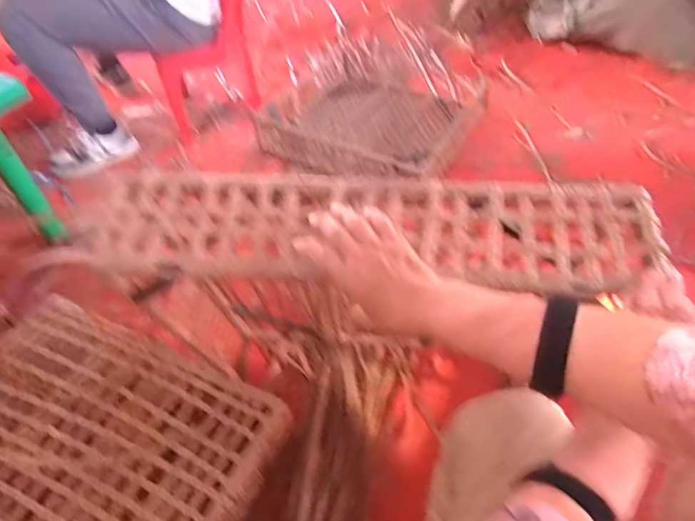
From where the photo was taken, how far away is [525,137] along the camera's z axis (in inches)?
63.39

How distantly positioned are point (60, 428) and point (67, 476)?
0.09 meters

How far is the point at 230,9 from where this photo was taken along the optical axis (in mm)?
1451

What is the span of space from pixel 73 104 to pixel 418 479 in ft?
4.57

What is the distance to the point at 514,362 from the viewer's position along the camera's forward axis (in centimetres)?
35.1

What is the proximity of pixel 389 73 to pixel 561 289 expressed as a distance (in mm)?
1665

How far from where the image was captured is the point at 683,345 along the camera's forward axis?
271 millimetres

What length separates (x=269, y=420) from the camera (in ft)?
2.72

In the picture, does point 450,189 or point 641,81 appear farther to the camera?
point 641,81

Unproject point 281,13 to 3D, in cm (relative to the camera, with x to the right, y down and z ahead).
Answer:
(-33.1, -124.0, 229.3)

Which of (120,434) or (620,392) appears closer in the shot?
(620,392)

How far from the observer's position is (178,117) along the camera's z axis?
1.55 m

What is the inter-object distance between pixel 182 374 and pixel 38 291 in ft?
1.63

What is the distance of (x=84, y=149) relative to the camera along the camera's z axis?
4.875 ft

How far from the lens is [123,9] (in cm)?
127.3

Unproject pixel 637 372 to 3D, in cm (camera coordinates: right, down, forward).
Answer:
(18.1, 7.0, 28.5)

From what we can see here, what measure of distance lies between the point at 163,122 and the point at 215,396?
130.3 centimetres

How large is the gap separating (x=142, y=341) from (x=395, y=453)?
1.829ft

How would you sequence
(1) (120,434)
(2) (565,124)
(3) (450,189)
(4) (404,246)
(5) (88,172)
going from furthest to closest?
(2) (565,124)
(5) (88,172)
(1) (120,434)
(3) (450,189)
(4) (404,246)

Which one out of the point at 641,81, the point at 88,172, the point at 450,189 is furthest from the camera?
the point at 641,81

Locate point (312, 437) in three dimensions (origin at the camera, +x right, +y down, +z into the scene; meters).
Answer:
(-0.071, 0.356, 0.920)

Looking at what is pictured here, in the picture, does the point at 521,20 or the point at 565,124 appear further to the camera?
the point at 521,20

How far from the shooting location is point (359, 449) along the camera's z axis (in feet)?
2.98
